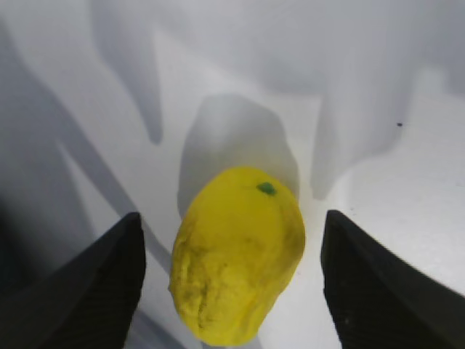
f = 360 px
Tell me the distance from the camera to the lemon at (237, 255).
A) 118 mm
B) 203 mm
A
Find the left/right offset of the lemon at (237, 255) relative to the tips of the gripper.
right by 2 mm
